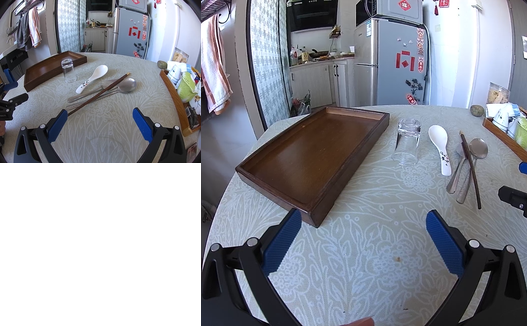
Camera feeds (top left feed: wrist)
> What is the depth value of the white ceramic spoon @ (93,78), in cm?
23.3 cm
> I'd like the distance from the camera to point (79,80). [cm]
24.2 cm
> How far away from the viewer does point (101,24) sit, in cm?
184.0 cm
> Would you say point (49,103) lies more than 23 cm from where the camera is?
No
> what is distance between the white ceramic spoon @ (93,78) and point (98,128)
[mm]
142 mm
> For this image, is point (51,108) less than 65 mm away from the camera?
No
